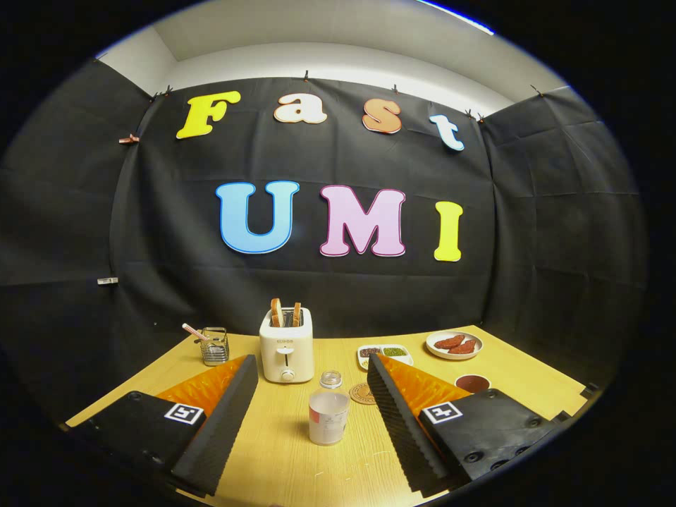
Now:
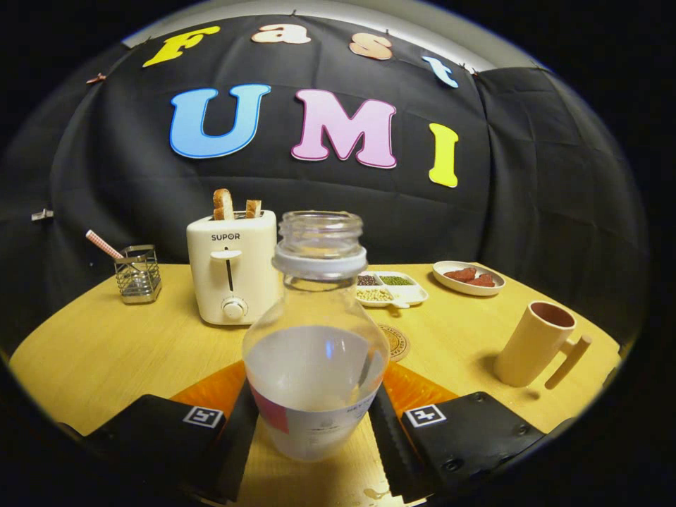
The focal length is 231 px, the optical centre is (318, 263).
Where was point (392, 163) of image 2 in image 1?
[401, 251]
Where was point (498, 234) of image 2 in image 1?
[500, 292]
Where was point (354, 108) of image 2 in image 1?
[369, 201]
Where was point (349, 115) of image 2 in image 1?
[365, 210]
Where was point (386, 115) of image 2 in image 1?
[396, 205]
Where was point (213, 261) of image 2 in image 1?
[277, 353]
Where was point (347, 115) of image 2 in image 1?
[364, 210]
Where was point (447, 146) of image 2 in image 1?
[452, 222]
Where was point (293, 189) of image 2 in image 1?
[323, 279]
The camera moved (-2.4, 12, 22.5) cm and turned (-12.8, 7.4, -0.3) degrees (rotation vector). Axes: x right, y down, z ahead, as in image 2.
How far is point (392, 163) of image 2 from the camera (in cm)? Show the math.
In image 1: (401, 251)
Lens distortion: too large to triangulate
Depth by eye ≈ 68.0 cm
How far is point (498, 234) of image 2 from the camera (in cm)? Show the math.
In image 1: (500, 292)
Lens distortion: too large to triangulate
Depth by eye ≈ 87.5 cm
